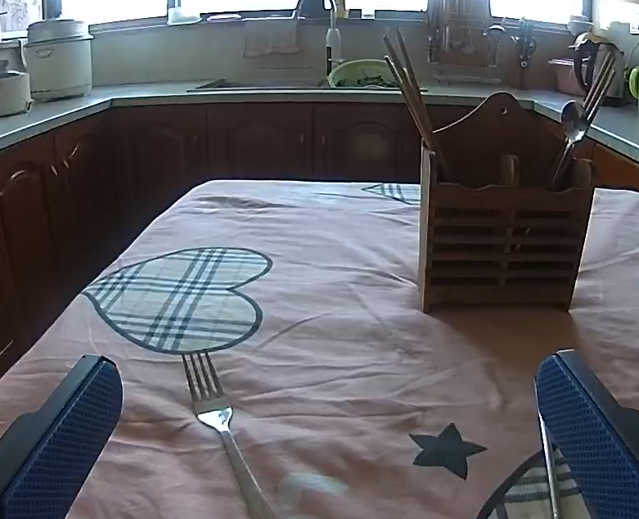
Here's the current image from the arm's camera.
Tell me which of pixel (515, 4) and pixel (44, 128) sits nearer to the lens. pixel (44, 128)
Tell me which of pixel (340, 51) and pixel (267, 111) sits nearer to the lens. pixel (267, 111)
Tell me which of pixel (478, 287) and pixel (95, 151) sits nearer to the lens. pixel (478, 287)
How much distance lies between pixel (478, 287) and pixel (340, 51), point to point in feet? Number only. 5.5
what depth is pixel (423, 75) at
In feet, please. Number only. 6.2
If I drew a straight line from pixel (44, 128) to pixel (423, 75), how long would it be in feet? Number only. 4.7
